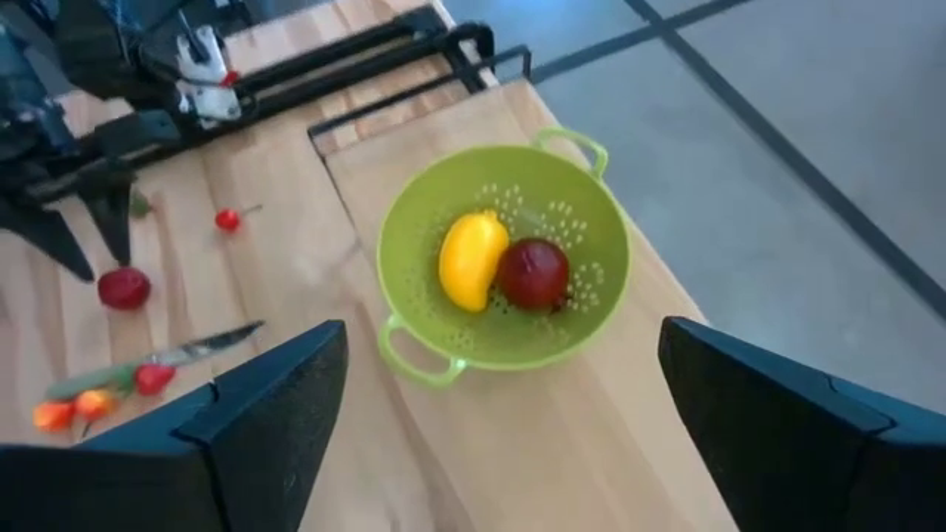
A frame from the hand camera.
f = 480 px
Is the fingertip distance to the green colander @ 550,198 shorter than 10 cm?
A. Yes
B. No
B.
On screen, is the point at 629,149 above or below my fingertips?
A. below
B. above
B.
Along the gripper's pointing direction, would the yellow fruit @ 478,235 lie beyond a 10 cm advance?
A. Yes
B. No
A.
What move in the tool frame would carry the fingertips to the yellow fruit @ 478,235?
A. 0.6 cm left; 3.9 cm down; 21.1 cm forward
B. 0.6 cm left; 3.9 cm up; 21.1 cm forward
A.
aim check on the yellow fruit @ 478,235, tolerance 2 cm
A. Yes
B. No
B.
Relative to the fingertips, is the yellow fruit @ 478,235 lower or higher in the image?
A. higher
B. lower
A.
